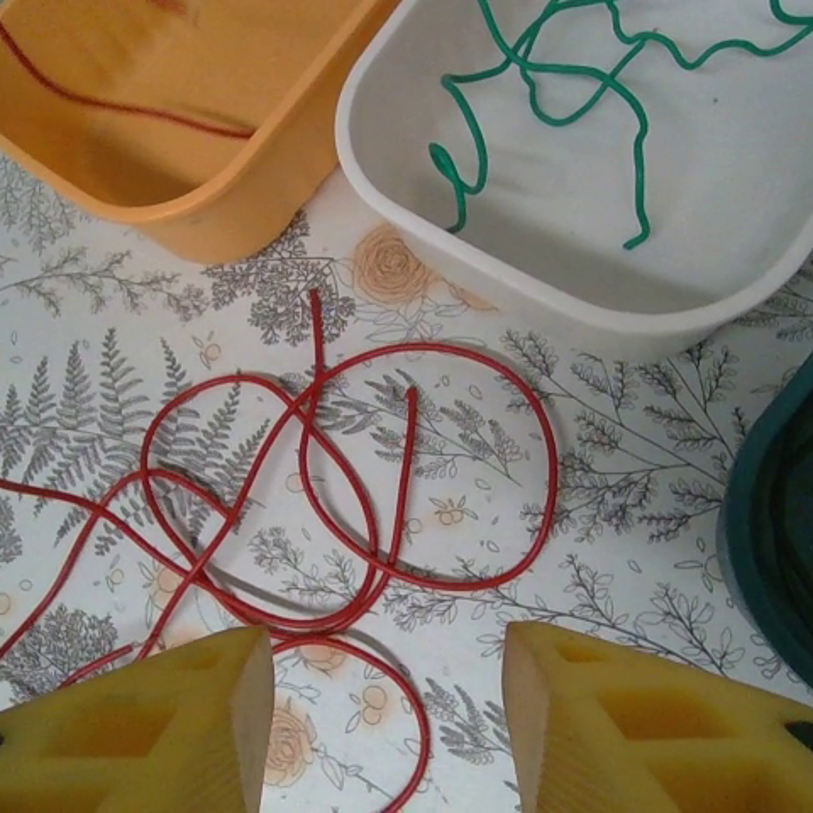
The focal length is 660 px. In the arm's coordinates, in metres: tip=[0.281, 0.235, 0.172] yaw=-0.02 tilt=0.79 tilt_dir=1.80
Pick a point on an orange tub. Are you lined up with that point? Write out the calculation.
Orange tub: pixel (261, 66)
Going straight down, the gripper lands at: (487, 636)
Gap right in the image ≈ -0.094 m
Gap up in the image ≈ 0.272 m
Image right, in the arm's axes = (cos(yaw), sin(yaw)) = (cos(-0.02), sin(-0.02)) = (1.000, -0.020)
Image up, in the arm's axes = (-sin(yaw), cos(yaw)) = (0.020, 1.000)
Move = gap right * image right + gap up * image up = -0.094 * (1.000, -0.020) + 0.272 * (0.020, 1.000) = (-0.089, 0.274) m
New position = tip + move = (0.281, 0.235) + (-0.089, 0.274) = (0.192, 0.509) m
Length of the move = sqrt((-0.089)^2 + 0.274^2) = 0.288 m
Lined up (within 0.02 m)? 0.288 >= 0.02, so no
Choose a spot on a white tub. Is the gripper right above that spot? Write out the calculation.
White tub: pixel (761, 144)
Going straight down, the gripper lands at: (487, 636)
Gap right in the image ≈ 0.120 m
Gap up in the image ≈ 0.182 m
Image right, in the arm's axes = (cos(yaw), sin(yaw)) = (cos(-0.02), sin(-0.02)) = (1.000, -0.020)
Image up, in the arm's axes = (-sin(yaw), cos(yaw)) = (0.020, 1.000)
Move = gap right * image right + gap up * image up = 0.120 * (1.000, -0.020) + 0.182 * (0.020, 1.000) = (0.124, 0.180) m
New position = tip + move = (0.281, 0.235) + (0.124, 0.180) = (0.405, 0.415) m
Length of the move = sqrt(0.124^2 + 0.180^2) = 0.219 m
Lined up (within 0.02 m)? 0.219 >= 0.02, so no
